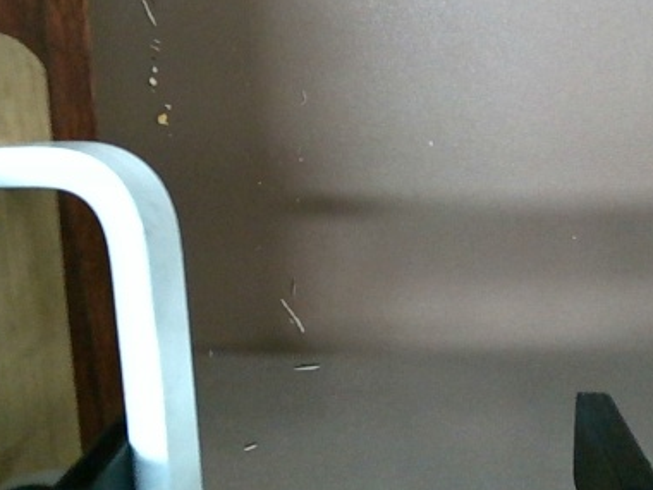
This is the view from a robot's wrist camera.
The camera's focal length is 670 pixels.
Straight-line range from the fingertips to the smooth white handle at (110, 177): 8.7 centimeters.
